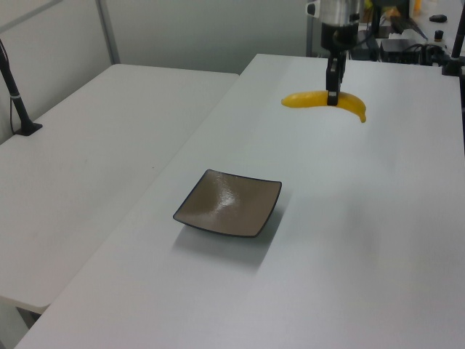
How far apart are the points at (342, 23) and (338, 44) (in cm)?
4.5
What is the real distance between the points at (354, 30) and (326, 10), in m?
0.072
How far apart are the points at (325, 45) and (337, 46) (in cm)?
2.8
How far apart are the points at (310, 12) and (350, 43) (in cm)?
11.6
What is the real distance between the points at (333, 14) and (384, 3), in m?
0.123
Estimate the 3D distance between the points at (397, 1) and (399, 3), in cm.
0.9
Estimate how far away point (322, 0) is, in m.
0.891
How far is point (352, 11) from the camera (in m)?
0.872
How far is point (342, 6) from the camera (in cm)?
86.5
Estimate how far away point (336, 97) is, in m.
0.989
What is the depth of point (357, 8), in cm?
87.2
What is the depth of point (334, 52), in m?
0.923
